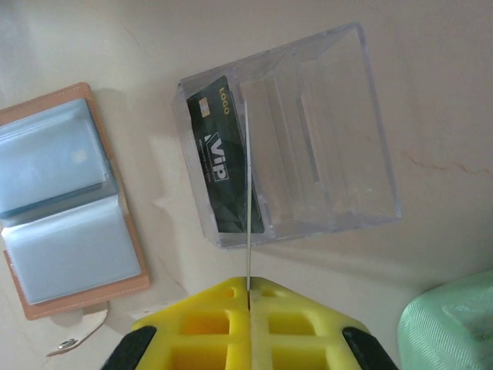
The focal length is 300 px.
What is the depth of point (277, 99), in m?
0.211
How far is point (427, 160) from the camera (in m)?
0.208
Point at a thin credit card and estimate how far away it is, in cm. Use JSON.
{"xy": [225, 189], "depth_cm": 19.1}
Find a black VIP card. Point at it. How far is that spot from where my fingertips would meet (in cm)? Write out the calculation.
Where the fingertips would meet: at (249, 293), depth ≈ 9.4 cm
Black VIP card: at (219, 158), depth ≈ 18.8 cm
Ahead = object depth - fingertip depth = 18.8 - 9.4 = 9.4 cm
Right of the fingertips ≈ -1.7 cm
Down from the fingertips ≈ -5.0 cm
Straight-line distance = √(ahead² + right² + down²) = √(9.4² + (-1.7)² + (-5.0)²) = 10.8 cm
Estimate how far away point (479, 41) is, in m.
0.200
